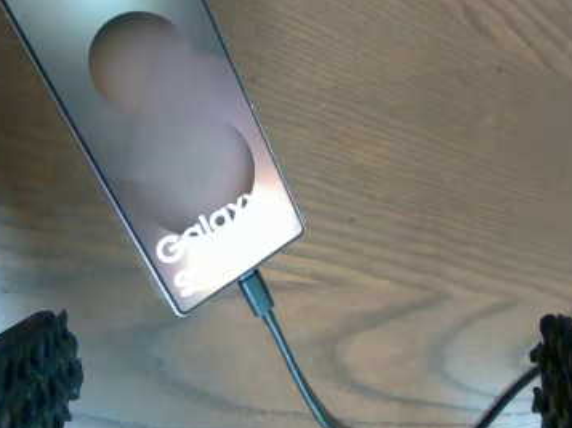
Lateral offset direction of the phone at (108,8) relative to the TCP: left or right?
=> For the phone at (108,8), it's left.
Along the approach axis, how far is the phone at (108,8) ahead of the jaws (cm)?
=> About 15.1 cm.
